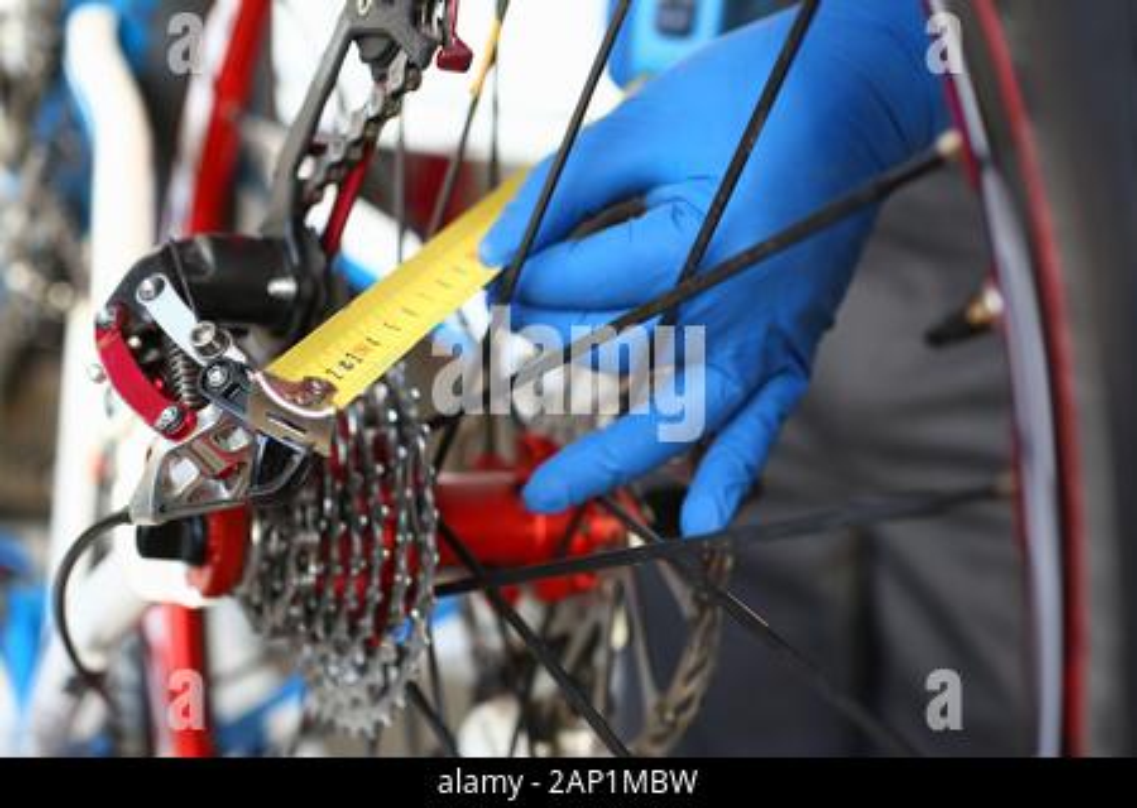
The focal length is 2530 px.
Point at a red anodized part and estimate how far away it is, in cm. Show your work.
Pixel: (516, 523)
Opposite edges: (438, 481), (620, 544)
Apparent size = √((620 − 438)² + (544 − 481)²) = 193 px
Physical size ≈ 6.4 cm
Depth = focal length × physical size ÷ apparent size = 2530 × 6.4 ÷ 193 = 83.9 cm
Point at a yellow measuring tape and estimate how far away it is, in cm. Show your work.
Pixel: (397, 306)
Opposite edges: (289, 380), (521, 180)
Apparent size = √((521 − 289)² + (380 − 180)²) = 306 px
Physical size ≈ 8.9 cm
Depth = focal length × physical size ÷ apparent size = 2530 × 8.9 ÷ 306 = 73.6 cm
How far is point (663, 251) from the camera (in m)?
0.772
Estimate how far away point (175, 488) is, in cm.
71.3
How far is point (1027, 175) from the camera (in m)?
0.685
